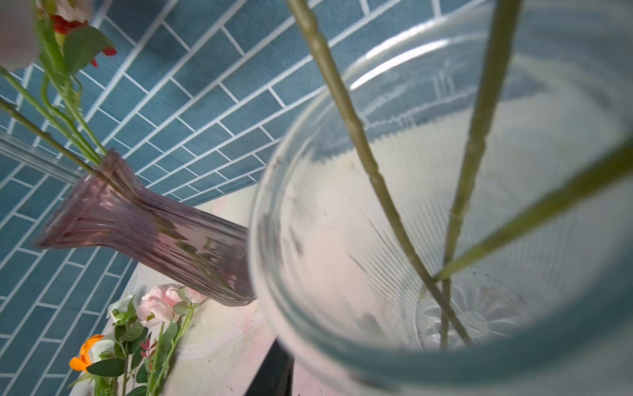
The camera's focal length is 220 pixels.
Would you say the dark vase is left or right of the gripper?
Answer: Left.
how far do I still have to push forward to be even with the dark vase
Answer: 5 inches.
